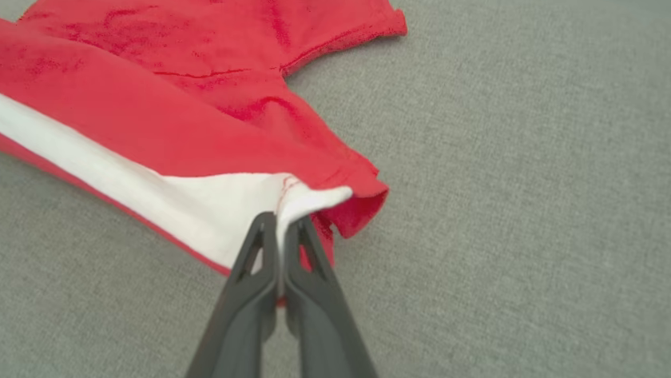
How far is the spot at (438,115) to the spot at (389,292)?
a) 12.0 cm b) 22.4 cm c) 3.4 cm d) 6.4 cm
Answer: a
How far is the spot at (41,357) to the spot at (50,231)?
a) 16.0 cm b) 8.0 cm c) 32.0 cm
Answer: b
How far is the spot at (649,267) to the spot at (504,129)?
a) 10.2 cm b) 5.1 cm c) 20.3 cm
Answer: a
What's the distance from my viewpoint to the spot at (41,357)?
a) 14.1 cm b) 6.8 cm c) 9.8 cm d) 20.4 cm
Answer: d
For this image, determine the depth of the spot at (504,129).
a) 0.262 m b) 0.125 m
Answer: a
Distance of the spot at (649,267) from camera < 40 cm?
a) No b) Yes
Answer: b
